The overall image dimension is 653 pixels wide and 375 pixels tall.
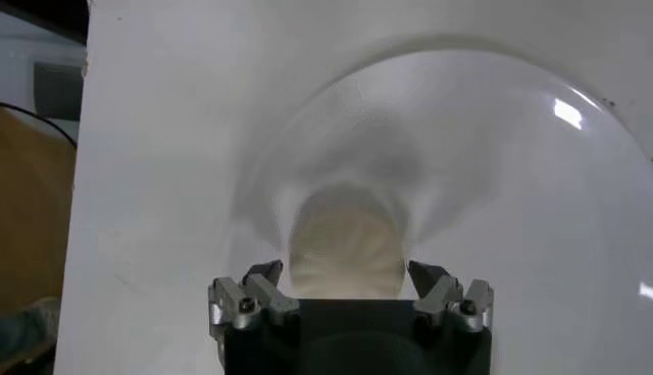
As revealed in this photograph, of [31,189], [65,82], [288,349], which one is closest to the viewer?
[288,349]

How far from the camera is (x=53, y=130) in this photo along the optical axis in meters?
0.908

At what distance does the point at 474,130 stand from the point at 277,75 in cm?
15.3

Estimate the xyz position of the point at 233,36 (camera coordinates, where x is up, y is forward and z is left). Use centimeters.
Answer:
(11.7, 25.4, 7.3)

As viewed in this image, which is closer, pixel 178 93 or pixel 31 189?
pixel 178 93

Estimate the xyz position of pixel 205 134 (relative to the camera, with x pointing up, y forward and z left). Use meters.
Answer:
(0.043, 0.255, 0.094)

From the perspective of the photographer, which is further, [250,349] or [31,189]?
[31,189]

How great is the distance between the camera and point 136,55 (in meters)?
0.253

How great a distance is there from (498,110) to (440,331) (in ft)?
0.567

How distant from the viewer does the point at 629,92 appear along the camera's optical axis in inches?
10.19

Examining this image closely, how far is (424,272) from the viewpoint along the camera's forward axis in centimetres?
21.0

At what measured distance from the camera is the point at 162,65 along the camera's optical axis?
253 millimetres

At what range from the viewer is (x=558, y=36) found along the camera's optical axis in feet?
0.842

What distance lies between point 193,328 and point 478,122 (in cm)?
26.4

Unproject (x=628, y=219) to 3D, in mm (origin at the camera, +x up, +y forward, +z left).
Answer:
(-21, 245, -218)

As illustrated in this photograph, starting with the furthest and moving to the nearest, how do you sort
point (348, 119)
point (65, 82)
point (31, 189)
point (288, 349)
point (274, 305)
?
point (31, 189)
point (65, 82)
point (348, 119)
point (274, 305)
point (288, 349)

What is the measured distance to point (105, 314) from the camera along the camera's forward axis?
0.840 feet

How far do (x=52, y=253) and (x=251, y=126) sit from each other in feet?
3.326

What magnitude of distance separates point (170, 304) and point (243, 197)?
105 mm

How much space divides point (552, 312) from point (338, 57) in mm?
254

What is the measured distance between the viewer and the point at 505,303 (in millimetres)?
258

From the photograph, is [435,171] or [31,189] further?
[31,189]

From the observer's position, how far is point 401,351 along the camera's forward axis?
12.7cm
